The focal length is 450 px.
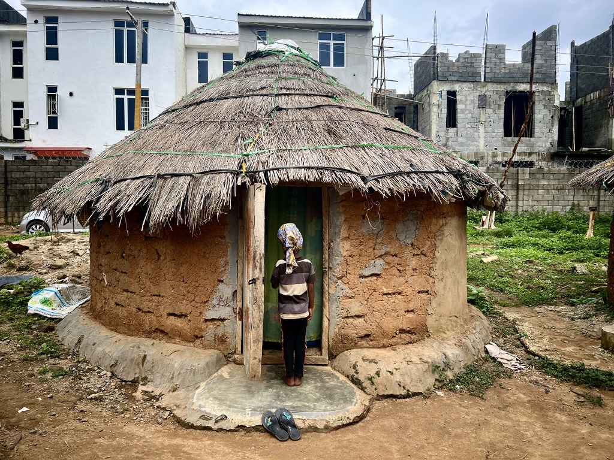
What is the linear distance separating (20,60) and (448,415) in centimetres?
2307

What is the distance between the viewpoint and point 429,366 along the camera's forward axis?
451 cm

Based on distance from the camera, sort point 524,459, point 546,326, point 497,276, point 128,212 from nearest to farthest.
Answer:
point 524,459 → point 128,212 → point 546,326 → point 497,276

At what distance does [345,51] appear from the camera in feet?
64.6

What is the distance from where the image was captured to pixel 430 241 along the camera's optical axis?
196 inches

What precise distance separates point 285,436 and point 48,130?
1972 cm

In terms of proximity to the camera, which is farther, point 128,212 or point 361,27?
point 361,27

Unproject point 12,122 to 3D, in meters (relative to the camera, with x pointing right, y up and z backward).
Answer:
(-13.04, 4.76, -19.95)

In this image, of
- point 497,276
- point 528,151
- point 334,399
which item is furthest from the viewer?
point 528,151

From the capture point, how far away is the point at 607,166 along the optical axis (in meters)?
7.25

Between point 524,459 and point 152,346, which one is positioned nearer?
point 524,459

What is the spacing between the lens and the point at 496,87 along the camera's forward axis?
1919 centimetres

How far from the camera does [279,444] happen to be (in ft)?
11.3

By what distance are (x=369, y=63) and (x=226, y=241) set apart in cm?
1734

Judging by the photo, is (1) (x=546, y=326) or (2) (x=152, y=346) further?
(1) (x=546, y=326)

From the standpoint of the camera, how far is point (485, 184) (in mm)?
5113

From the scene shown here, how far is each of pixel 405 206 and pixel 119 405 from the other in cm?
340

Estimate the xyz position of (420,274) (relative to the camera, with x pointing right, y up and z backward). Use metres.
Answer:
(1.24, -0.49, -4.93)

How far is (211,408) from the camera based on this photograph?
12.3 ft

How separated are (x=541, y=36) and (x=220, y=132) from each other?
20610 mm

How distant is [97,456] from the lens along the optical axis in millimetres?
3270

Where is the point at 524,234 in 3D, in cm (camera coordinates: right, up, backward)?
(636, -13, -1316)

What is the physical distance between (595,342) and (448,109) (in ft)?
52.8
